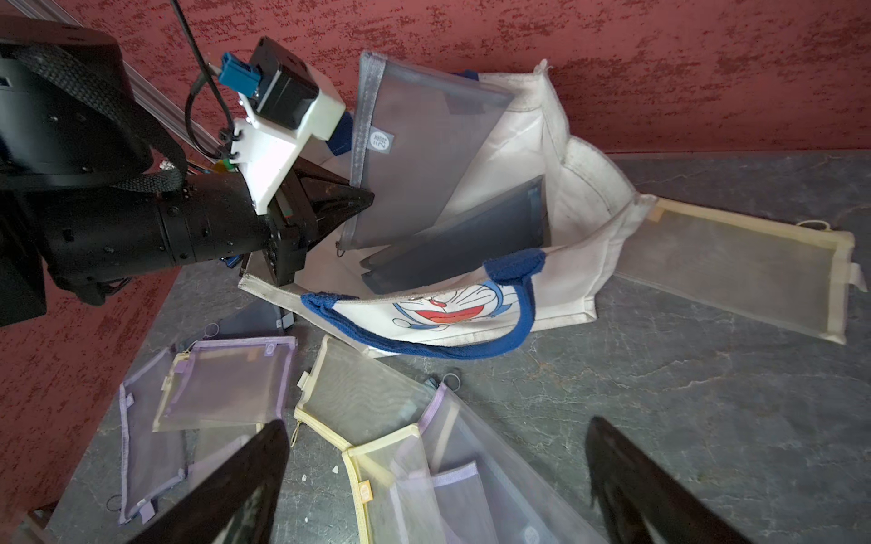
Q: To tow the canvas bag at (579, 188) toward the nearer side edge of the picture, do you pull it left?
A: no
Q: Which way should the gripper drift, left or right, to steer clear of the canvas bag at (579, 188)?
A: left
